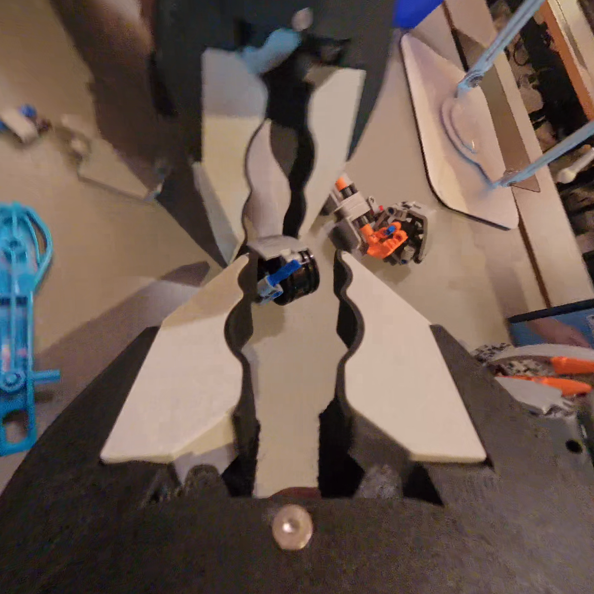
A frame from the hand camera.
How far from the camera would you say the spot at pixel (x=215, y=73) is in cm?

Its depth is about 12.4cm.

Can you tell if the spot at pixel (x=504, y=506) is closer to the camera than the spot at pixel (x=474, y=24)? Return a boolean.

True

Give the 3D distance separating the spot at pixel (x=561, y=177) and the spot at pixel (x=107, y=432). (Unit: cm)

Looks like 193.6cm.

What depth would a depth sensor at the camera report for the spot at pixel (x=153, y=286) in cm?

That's 17.3cm.

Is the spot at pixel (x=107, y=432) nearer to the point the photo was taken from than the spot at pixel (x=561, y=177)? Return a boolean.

True

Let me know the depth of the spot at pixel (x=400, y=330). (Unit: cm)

Close to 9.2cm.

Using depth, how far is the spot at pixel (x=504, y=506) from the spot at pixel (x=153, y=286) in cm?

It's about 16.2cm.

